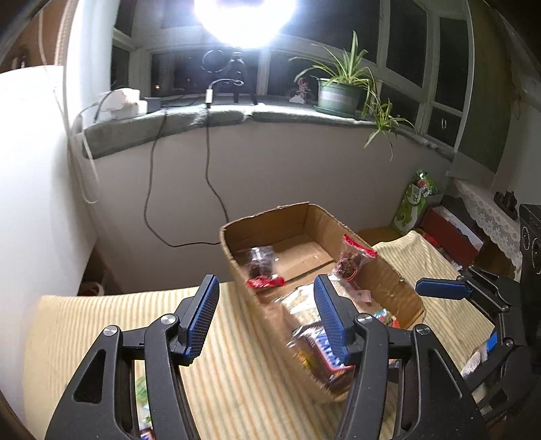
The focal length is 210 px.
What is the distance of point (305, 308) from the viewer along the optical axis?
8.47 inches

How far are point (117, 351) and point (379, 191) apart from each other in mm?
843

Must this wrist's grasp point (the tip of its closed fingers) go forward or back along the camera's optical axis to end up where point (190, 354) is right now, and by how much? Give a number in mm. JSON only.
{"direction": "back", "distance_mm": 67}

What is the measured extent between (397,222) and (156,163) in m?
0.97

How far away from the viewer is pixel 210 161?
468mm

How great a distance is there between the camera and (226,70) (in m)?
0.46

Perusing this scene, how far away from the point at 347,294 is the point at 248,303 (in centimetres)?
12.2

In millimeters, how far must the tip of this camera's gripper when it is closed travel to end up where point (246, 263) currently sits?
178

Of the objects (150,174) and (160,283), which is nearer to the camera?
(150,174)

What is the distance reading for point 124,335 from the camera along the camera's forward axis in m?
0.06

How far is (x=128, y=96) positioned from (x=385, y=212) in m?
0.98

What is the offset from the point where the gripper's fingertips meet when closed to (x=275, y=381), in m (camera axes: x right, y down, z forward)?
(0.010, 0.134, 0.045)

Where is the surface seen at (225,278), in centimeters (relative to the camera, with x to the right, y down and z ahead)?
(-14.6, 18.9, 70.4)

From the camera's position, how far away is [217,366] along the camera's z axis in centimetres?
18.4

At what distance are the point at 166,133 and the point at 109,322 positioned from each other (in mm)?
392

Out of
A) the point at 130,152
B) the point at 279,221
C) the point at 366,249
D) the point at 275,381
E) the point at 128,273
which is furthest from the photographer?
the point at 128,273

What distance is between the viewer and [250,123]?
1.463 ft

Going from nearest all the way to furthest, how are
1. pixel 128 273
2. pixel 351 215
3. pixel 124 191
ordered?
pixel 124 191 → pixel 128 273 → pixel 351 215

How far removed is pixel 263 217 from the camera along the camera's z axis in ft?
1.02

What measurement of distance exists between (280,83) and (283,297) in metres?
1.21

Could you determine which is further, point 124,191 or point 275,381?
point 124,191

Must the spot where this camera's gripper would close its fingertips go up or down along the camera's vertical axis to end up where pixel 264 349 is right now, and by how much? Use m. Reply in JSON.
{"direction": "down", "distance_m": 0.108}

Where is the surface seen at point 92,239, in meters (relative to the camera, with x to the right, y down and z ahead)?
(-0.503, 0.044, 0.441)

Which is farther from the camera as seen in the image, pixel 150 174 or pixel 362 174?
pixel 362 174

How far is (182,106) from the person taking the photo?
0.46m

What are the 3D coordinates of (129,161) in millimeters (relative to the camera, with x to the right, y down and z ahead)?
(-324, -150, 397)

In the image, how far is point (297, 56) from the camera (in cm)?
92.6
